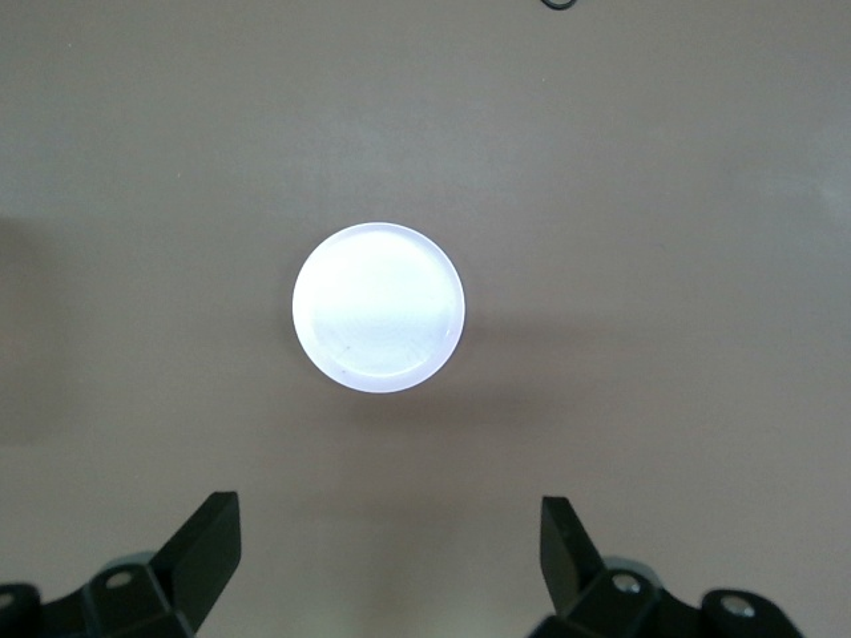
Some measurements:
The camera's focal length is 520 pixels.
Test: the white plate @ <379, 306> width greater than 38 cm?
No.
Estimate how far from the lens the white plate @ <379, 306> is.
It's about 0.566 m away.
